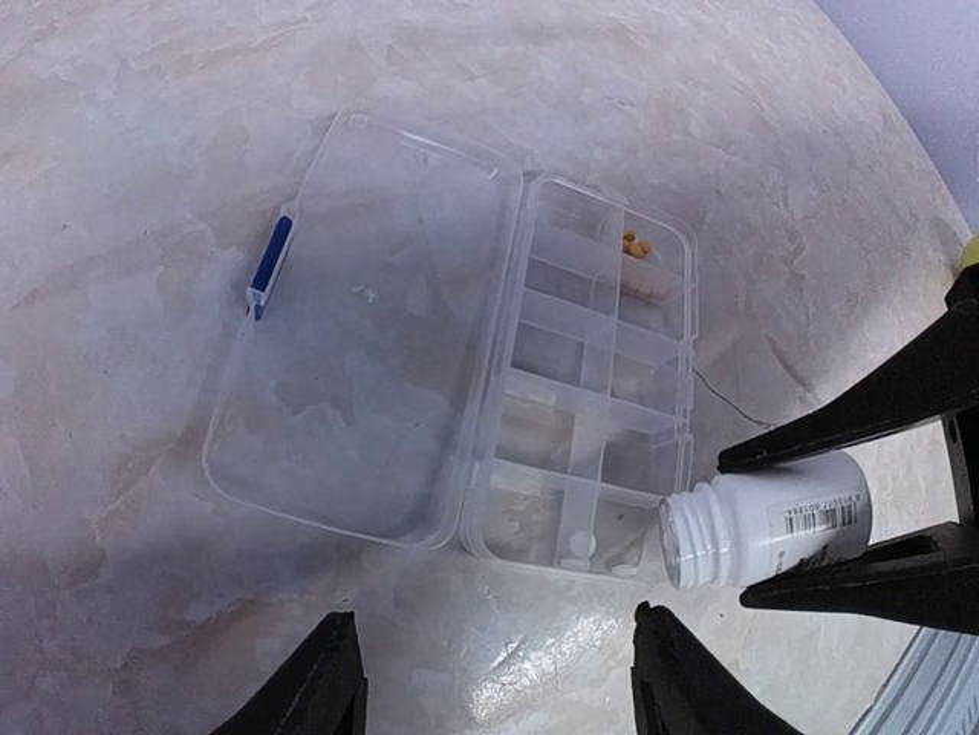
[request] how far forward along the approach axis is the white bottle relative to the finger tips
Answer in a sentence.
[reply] The white bottle is 26 mm ahead.
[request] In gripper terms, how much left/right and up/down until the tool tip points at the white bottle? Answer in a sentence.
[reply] The offset is 62 mm to the right and 0 mm up.
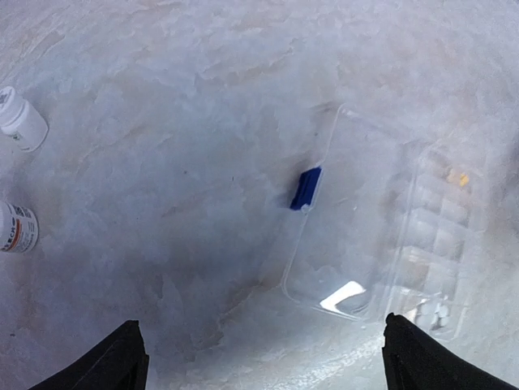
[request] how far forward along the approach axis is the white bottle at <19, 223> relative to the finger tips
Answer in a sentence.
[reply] The white bottle at <19, 223> is 55 mm ahead.
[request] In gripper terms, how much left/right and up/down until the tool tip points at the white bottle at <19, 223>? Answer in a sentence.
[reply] The offset is 156 mm to the left and 10 mm up.
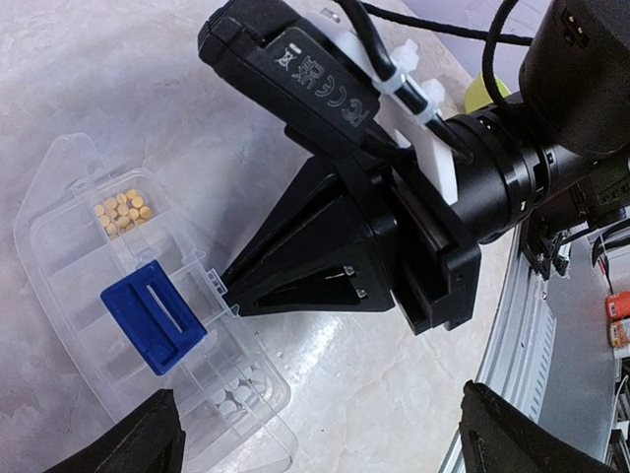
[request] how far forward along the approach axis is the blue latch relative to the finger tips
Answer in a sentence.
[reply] The blue latch is 17 mm ahead.
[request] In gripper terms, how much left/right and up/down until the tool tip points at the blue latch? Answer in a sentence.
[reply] The offset is 56 mm to the left and 24 mm up.
